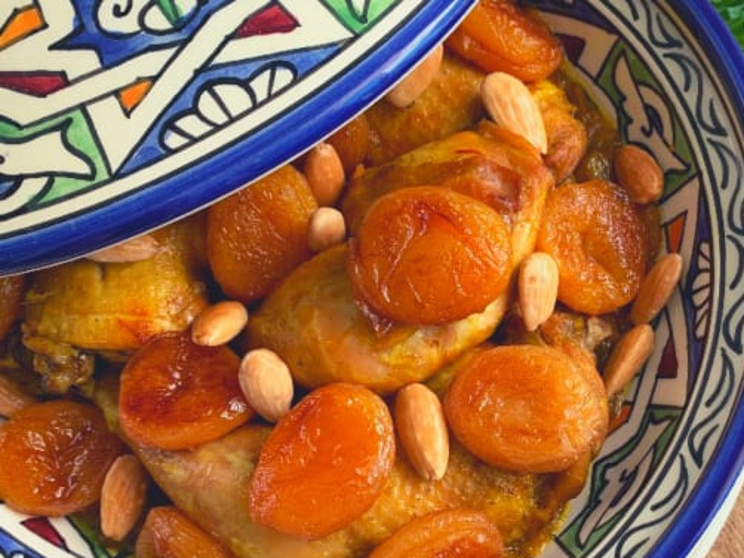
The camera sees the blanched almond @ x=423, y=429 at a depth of 39 centimetres.
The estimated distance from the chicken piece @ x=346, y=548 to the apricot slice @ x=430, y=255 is 8 centimetres.
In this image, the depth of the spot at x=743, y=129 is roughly 40 centimetres.
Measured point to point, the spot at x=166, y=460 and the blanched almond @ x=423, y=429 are 7 centimetres apart.
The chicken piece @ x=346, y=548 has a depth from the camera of 39 centimetres.
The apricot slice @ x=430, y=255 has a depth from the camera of 38 centimetres.
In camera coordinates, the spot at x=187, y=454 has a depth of 40 centimetres.
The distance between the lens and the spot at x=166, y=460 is 40 centimetres.
